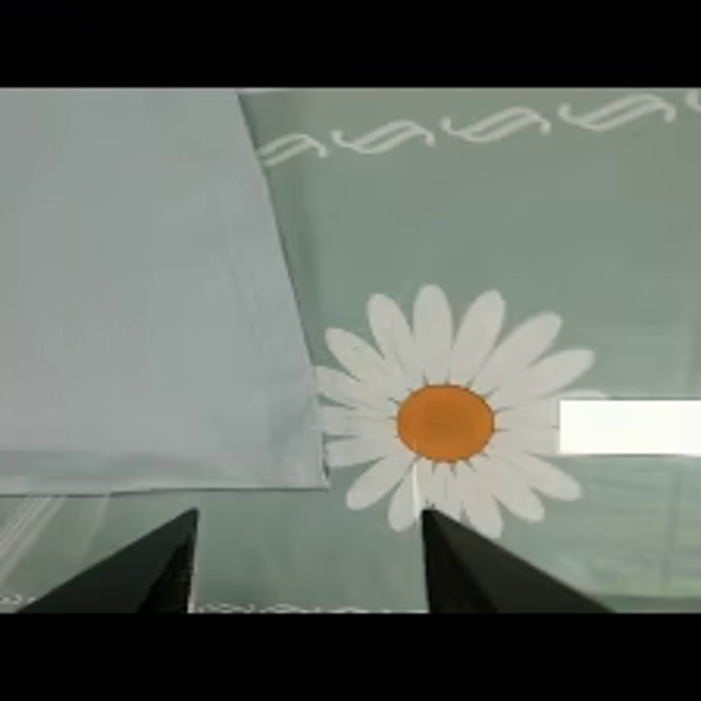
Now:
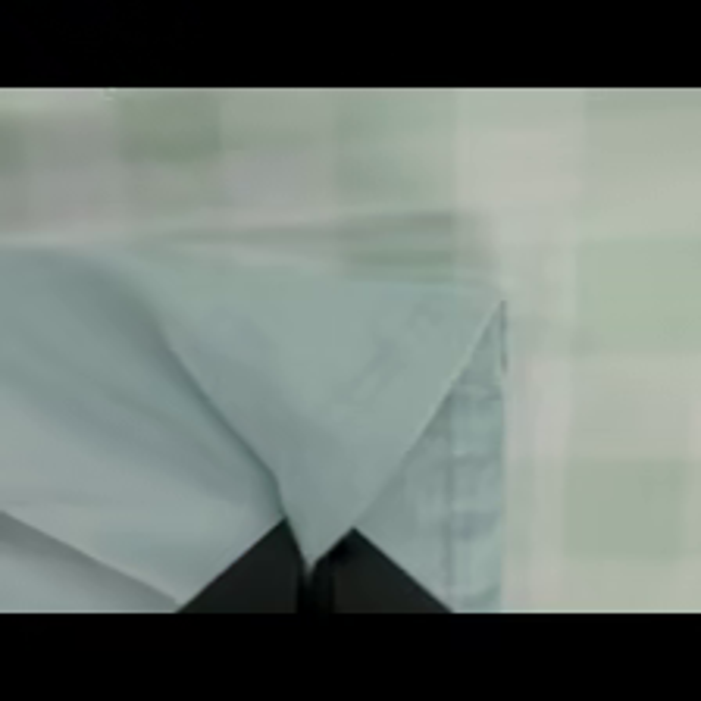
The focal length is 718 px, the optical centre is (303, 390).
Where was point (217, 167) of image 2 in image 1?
out of view
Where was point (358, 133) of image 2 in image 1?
out of view
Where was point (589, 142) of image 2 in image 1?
out of view
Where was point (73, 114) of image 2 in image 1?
out of view
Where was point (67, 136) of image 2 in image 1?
out of view
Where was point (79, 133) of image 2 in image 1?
out of view
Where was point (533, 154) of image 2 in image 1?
out of view
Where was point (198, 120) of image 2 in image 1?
out of view
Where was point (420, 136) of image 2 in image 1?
out of view
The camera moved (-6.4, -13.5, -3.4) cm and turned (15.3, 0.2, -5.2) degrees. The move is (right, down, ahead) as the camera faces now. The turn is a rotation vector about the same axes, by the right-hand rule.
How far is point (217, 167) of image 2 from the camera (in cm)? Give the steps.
Match in image 1: out of view, so can't triangulate
Depth by eye ≈ 25.5 cm
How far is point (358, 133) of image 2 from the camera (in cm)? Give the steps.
Match in image 1: out of view, so can't triangulate
Depth by eye ≈ 24.1 cm
